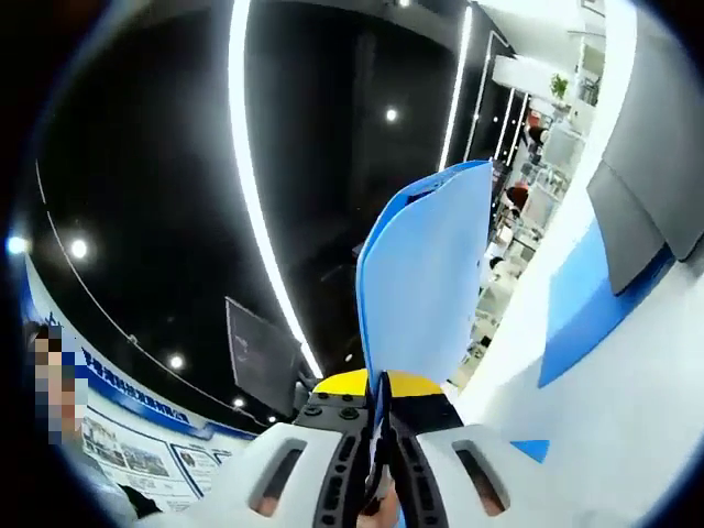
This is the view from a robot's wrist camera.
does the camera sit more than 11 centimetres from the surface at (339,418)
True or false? false
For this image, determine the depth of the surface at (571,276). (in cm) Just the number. 26.0
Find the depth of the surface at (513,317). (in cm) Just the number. 62.8
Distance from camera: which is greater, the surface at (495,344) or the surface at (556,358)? surface at (495,344)
